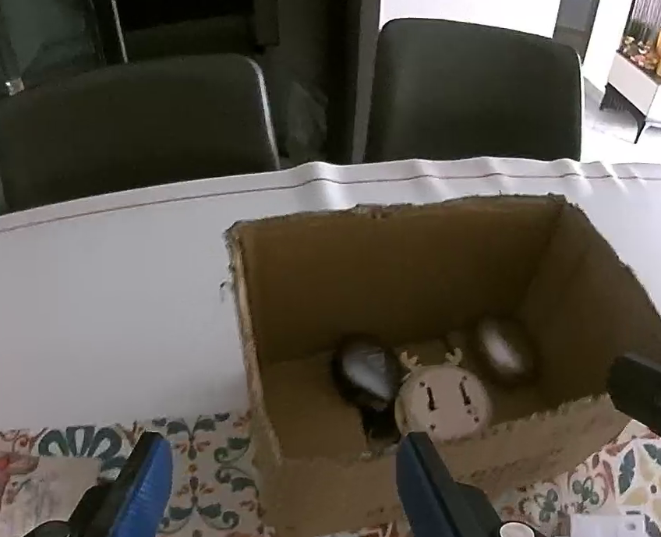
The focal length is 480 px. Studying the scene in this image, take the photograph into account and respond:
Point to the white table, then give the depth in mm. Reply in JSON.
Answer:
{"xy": [86, 298], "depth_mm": 415}

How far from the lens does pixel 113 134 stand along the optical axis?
531mm

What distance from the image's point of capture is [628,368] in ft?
0.411

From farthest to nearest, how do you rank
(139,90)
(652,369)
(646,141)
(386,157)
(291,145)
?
(646,141) → (291,145) → (386,157) → (139,90) → (652,369)

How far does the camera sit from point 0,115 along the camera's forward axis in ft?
1.620

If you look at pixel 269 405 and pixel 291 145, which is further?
pixel 291 145

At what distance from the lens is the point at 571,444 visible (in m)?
0.242

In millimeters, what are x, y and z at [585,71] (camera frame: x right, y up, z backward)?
(1616, 1272, -2541)

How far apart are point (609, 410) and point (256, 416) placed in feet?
0.581

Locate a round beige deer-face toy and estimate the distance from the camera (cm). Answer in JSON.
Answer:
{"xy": [445, 404], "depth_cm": 31.7}

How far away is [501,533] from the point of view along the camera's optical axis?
73 mm

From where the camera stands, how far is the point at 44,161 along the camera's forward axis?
0.526m

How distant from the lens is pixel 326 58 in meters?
1.493

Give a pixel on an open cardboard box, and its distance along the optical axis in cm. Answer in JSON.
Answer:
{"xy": [510, 453], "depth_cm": 21.7}

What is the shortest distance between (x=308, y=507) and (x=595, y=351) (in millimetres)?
220

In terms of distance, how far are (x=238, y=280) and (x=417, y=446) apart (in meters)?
0.152

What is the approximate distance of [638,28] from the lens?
205.8cm

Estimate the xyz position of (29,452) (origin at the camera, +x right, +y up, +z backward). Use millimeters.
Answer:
(-238, -142, -305)

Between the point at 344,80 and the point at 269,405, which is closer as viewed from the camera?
the point at 269,405

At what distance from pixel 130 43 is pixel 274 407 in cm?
295.2
